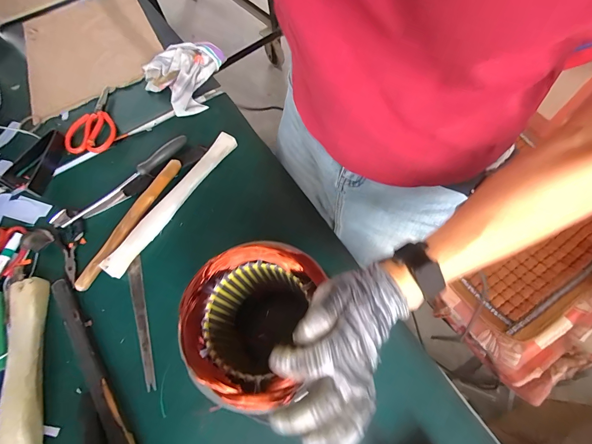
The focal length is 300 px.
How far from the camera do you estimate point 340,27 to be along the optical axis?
0.796 ft

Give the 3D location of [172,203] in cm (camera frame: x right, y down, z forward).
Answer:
(-20.7, -3.1, 50.7)

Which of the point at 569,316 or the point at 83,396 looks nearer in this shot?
the point at 83,396

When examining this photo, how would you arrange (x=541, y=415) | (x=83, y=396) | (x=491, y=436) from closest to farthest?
(x=491, y=436)
(x=83, y=396)
(x=541, y=415)

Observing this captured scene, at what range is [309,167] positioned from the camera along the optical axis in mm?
492

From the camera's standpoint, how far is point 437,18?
0.608ft

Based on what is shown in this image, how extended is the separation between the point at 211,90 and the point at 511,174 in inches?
22.20

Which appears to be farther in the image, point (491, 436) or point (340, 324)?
point (491, 436)

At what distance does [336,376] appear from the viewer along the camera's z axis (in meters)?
0.229

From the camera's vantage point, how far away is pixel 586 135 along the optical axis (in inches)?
9.23

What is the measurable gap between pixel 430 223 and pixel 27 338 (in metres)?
0.576

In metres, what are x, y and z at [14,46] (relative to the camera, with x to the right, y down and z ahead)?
(-0.732, -0.457, 0.790)

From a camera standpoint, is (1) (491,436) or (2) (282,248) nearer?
(2) (282,248)

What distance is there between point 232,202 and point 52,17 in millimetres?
746

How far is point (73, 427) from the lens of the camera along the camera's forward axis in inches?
15.19

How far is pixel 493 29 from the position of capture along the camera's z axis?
6.90 inches

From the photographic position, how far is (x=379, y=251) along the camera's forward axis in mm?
520

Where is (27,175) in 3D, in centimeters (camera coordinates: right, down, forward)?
(-47.8, -8.4, 54.1)

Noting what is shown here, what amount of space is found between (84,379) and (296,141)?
456mm

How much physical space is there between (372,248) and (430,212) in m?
0.140

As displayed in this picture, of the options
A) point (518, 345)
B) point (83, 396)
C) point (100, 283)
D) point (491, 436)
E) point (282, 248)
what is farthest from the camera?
point (518, 345)

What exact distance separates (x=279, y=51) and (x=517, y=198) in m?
1.544

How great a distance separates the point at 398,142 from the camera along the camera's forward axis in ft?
1.050
